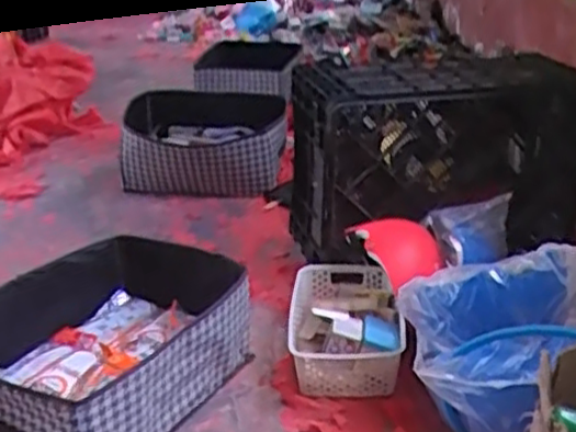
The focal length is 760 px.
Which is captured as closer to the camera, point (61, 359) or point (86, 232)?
point (61, 359)

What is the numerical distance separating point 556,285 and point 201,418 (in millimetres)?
594

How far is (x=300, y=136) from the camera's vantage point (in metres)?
1.534

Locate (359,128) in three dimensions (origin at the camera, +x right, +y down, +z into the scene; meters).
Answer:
(0.134, -0.164, 1.430)

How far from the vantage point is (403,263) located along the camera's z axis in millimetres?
1342

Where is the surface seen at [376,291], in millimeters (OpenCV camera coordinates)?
(170, 144, 1454)

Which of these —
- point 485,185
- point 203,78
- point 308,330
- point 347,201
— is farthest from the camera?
point 203,78

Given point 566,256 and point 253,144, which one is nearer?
point 566,256

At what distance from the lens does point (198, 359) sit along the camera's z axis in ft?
3.856

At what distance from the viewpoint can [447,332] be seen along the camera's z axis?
42.44 inches

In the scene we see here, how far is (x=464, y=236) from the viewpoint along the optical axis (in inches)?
53.00

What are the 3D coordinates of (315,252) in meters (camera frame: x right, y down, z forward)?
(0.056, 0.074, 1.541)

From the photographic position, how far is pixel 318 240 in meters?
1.528

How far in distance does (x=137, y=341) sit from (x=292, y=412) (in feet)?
1.013

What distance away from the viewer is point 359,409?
122.9cm

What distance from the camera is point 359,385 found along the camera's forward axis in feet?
4.140

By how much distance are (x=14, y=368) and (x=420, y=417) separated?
66.6 cm

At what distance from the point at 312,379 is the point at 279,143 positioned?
0.796 meters

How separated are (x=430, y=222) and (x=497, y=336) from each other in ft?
1.335

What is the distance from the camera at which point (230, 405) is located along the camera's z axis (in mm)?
1250

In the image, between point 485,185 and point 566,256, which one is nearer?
point 566,256

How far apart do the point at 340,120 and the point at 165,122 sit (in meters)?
0.793

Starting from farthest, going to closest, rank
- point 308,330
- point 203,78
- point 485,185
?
point 203,78 > point 485,185 > point 308,330
